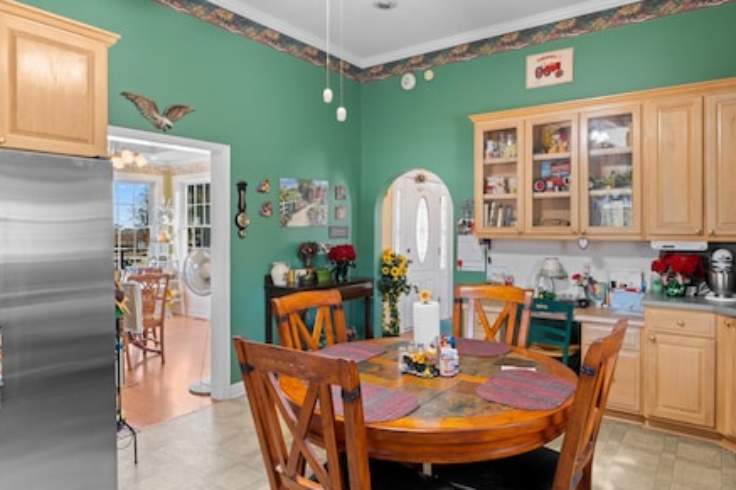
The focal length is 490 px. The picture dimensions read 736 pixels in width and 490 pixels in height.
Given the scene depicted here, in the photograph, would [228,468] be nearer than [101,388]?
No

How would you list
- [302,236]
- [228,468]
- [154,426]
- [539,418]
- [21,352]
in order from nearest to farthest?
[539,418]
[21,352]
[228,468]
[154,426]
[302,236]

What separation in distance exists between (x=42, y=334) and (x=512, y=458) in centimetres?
206

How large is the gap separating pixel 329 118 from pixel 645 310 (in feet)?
10.9

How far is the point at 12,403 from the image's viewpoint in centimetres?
211

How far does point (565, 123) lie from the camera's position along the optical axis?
3.82m

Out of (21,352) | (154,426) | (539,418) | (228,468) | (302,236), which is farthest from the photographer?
(302,236)

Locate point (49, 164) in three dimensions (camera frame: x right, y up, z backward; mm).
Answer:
(-1393, 357, -2176)

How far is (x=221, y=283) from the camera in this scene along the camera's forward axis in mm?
4014

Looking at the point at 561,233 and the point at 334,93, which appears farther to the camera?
the point at 334,93

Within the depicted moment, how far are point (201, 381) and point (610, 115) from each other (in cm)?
406

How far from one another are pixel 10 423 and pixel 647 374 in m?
3.57

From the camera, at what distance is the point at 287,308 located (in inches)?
101

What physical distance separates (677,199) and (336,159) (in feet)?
10.2

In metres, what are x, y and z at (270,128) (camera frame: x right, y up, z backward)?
(-0.87, 1.04, -4.37)

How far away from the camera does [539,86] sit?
419 cm

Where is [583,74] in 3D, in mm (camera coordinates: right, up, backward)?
(1801, 1421, -3965)

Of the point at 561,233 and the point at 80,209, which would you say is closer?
the point at 80,209

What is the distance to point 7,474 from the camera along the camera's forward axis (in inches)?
82.7

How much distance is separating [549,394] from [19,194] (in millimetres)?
2287

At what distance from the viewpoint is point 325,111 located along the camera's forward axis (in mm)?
4911

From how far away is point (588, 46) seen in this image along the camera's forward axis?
393 cm

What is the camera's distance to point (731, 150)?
3.12m
